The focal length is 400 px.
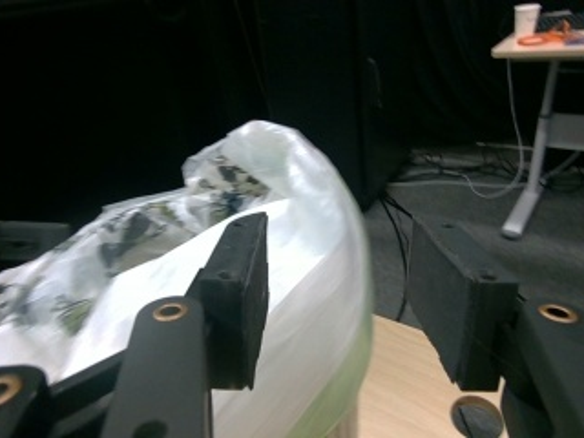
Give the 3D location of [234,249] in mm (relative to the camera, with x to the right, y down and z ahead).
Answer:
(-12, 7, 87)

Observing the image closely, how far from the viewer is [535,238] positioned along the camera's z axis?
1.557 metres

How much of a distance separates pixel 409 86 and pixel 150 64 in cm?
131.6

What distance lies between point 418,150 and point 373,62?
84.2 centimetres

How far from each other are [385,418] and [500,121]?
1906 mm

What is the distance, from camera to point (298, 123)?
146.0 cm

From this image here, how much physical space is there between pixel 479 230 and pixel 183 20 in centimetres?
139.5

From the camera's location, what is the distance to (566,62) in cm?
150.2

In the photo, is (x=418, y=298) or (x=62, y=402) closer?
(x=62, y=402)

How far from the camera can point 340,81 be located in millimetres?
1514

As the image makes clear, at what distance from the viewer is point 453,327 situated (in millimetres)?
78

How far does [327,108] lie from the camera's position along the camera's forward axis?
1.519 metres

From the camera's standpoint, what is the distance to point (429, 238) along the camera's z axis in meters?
0.089

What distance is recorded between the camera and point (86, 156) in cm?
117.2

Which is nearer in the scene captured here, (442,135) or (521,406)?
(521,406)

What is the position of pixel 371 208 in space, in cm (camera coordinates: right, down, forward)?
(38.8, -5.0, 192.6)

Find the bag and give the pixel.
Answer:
(302, 183)

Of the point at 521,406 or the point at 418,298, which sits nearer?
the point at 521,406
